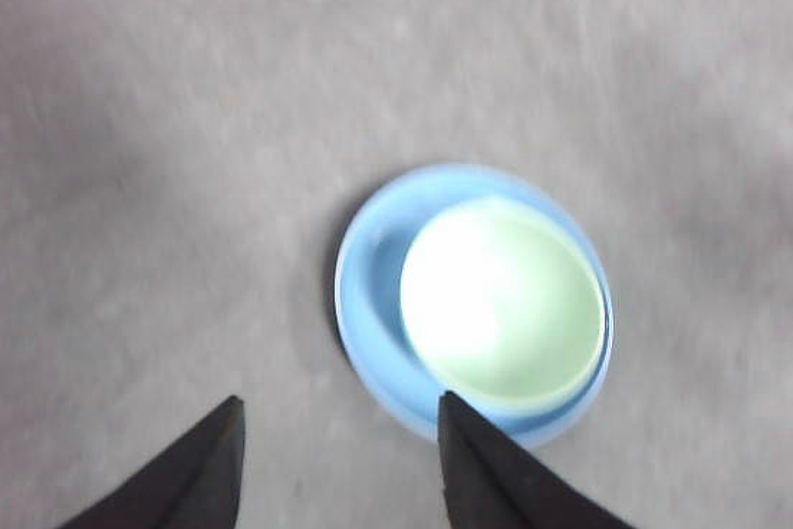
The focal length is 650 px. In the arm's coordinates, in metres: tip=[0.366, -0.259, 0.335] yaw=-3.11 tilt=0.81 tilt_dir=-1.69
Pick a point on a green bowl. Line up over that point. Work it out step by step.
Green bowl: pixel (500, 292)
Spot straight below the gripper: (270, 520)
Offset right in the image: about 0.161 m
Offset up in the image: about 0.155 m
Image right, in the arm's axes = (cos(yaw), sin(yaw)) = (cos(-3.11), sin(-3.11)) = (-1.000, -0.032)
Image up, in the arm's axes = (-sin(yaw), cos(yaw)) = (0.032, -1.000)
Move = offset right * image right + offset up * image up = 0.161 * (-1.000, -0.032) + 0.155 * (0.032, -1.000) = (-0.156, -0.160) m
New position = tip + move = (0.366, -0.259) + (-0.156, -0.160) = (0.210, -0.419) m
Distance to move = sqrt((-0.156)^2 + (-0.160)^2) = 0.223 m
Lined up before the move (within 0.02 m)? 0.223 >= 0.02, so no
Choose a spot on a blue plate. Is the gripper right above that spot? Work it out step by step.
Blue plate: pixel (382, 230)
Spot straight below the gripper: (270, 520)
Offset right in the image: about 0.071 m
Offset up in the image: about 0.192 m
Image right, in the arm's axes = (cos(yaw), sin(yaw)) = (cos(-3.11), sin(-3.11)) = (-1.000, -0.032)
Image up, in the arm's axes = (-sin(yaw), cos(yaw)) = (0.032, -1.000)
Move = offset right * image right + offset up * image up = 0.071 * (-1.000, -0.032) + 0.192 * (0.032, -1.000) = (-0.065, -0.194) m
New position = tip + move = (0.366, -0.259) + (-0.065, -0.194) = (0.301, -0.453) m
Distance to move = sqrt((-0.065)^2 + (-0.194)^2) = 0.205 m
Lined up (within 0.02 m)? 0.205 >= 0.02, so no
